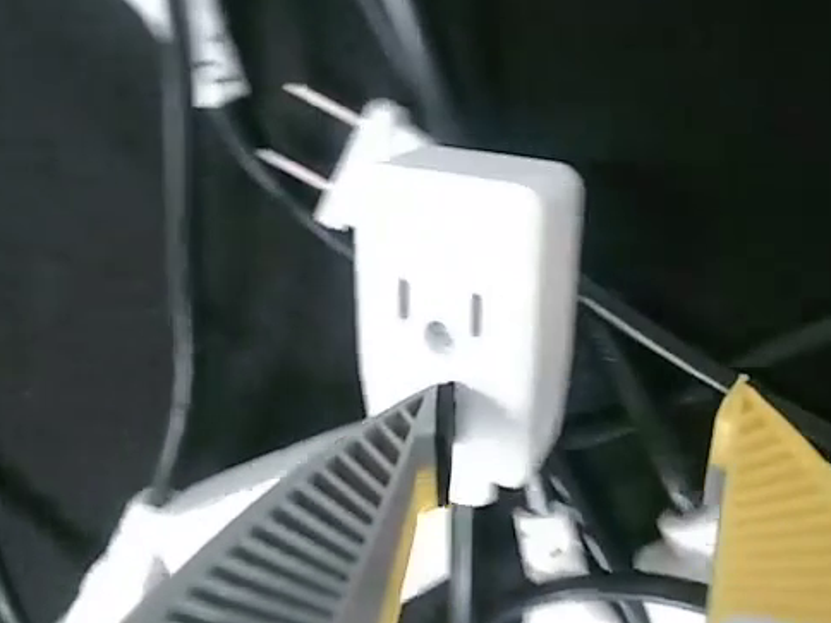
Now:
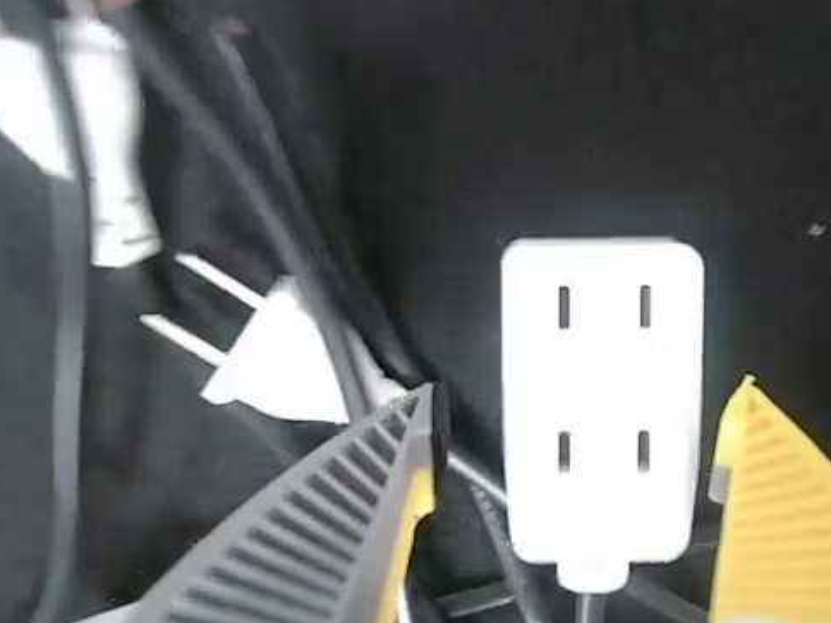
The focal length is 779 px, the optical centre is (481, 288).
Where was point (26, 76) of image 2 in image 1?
out of view
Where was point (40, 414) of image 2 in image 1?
[154, 281]
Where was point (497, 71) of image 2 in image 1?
out of view
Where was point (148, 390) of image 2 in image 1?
[252, 242]
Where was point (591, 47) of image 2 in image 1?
out of view
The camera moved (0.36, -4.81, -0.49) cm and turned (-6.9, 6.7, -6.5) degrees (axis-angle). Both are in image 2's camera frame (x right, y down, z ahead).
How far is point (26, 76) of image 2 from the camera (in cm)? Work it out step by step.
Match in image 1: out of view, so can't triangulate
Depth by eye ≈ 11.0 cm
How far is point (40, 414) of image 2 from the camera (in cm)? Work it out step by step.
Match in image 1: (154, 281)
Lens distortion: small
With the camera's turn undone = (154, 281) rotated by (6.9, -6.7, 6.5) degrees = (45, 138)
Disparity in y = 138 - 414 = -276 px
Pixels from centre = 138 - 288 = -150 px
Depth = (focal length × move down - pixels from centre × move ahead) / disparity = (779 × (-4.81) - (-150) × (-0.49)) / (-276) = (-3746.99 - 73.5) / (-276) = -3820.49 / (-276) = 13.8 cm
